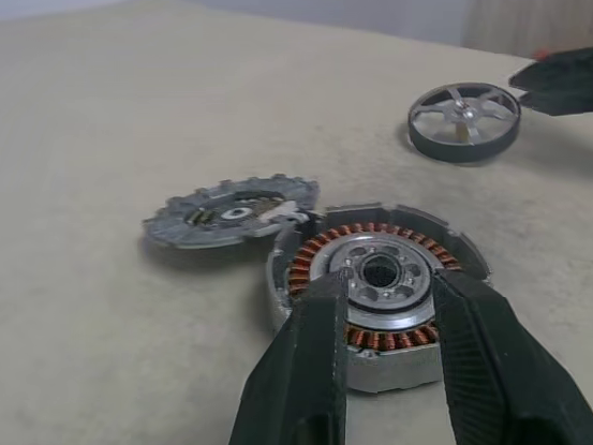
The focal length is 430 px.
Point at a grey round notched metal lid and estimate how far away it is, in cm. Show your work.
Position in the image: (220, 216)
Endpoints: (146, 234), (318, 188)
Apparent size = √((318 − 146)² + (234 − 188)²) = 178 px
Physical size ≈ 8.7 cm
Depth = focal length × physical size ÷ apparent size = 430 × 8.7 ÷ 178 = 21.0 cm
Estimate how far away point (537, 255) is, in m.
0.215
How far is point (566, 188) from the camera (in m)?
0.266
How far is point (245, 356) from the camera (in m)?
0.165
